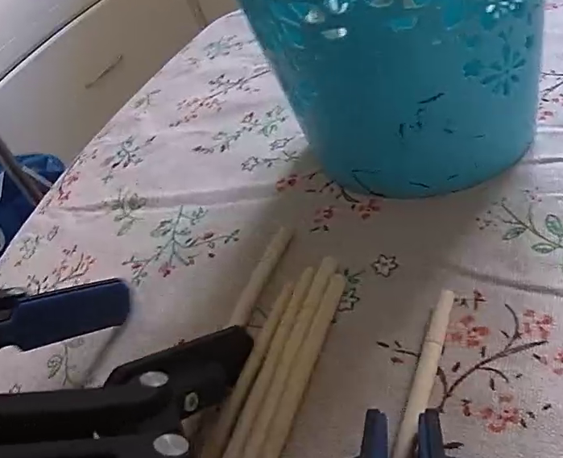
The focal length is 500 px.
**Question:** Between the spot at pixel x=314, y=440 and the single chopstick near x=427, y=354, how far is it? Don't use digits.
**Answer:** Four centimetres.

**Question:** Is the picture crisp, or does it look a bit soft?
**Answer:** A bit soft

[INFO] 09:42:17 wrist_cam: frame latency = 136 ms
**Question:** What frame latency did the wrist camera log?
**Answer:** 136 ms

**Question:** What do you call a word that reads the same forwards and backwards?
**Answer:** A palindrome

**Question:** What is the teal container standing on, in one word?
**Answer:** Tablecloth

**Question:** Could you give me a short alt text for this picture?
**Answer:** Pale wooden sticks and a teal container with flower cutouts on a floral tablecloth, with gripper parts in front.

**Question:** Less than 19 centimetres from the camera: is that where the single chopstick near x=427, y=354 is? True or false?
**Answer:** True.

